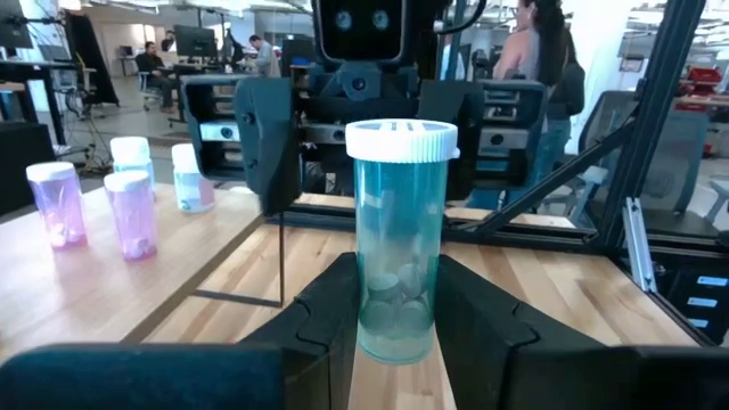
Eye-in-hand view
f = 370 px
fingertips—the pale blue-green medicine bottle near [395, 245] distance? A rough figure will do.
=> ~1 in
